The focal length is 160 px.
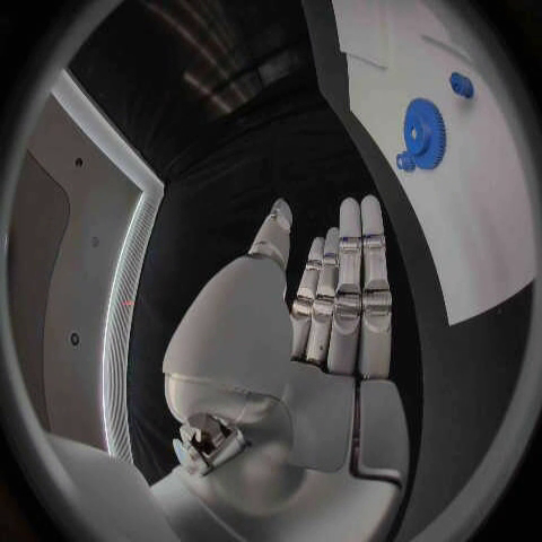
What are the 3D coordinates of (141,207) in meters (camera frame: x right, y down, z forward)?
(-1.575, -0.614, 1.380)

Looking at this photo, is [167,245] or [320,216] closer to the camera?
[320,216]

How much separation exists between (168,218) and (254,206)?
1.066 m

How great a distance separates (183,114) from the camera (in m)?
0.920

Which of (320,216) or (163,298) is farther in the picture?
(163,298)

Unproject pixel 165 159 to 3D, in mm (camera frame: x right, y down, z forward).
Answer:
(-1225, -1013, 1316)

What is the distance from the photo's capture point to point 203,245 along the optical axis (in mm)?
965

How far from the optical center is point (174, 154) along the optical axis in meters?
1.269

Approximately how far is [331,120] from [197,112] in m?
1.066

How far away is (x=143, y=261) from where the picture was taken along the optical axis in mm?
1386

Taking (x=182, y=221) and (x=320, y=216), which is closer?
(x=320, y=216)

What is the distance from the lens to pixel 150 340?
1.026 m

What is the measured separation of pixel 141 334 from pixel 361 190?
1.919m

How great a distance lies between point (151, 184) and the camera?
1.463 meters

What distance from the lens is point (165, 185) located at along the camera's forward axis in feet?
5.304

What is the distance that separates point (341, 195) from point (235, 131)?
3.467 feet

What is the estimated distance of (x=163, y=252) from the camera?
1210mm
